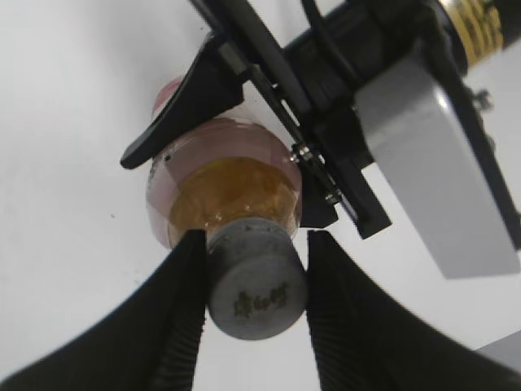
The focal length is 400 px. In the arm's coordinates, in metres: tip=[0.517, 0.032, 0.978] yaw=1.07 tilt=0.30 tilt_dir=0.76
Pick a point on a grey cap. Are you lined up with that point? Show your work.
Grey cap: at (256, 285)
Where the gripper would land: (258, 264)
Gap right in the image: about -0.006 m
Gap up in the image: about 0.006 m (measured in the arm's xy plane; from this camera angle, the point appears below the landing spot)
Image right, in the arm's axes = (cos(yaw), sin(yaw)) = (cos(1.07), sin(1.07)) = (0.480, 0.877)
Image up, in the arm's axes = (-sin(yaw), cos(yaw)) = (-0.877, 0.480)
Move = gap right * image right + gap up * image up = -0.006 * (0.480, 0.877) + 0.006 * (-0.877, 0.480) = (-0.008, -0.002) m
New position = tip + move = (0.517, 0.032) + (-0.008, -0.002) = (0.509, 0.030) m
Distance to move = sqrt((-0.008)^2 + (-0.002)^2) = 0.008 m
Lined up (within 0.02 m)? 0.008 < 0.02, so yes
